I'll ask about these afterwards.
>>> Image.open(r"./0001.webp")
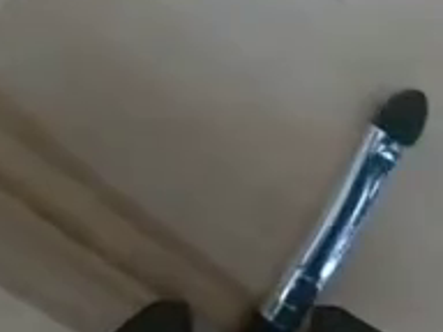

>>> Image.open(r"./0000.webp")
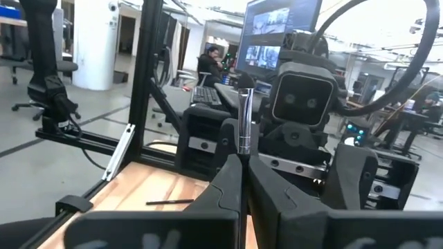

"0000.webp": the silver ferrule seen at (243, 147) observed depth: 10.9 cm
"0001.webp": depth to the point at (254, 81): 9.3 cm
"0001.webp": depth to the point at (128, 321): 9.7 cm
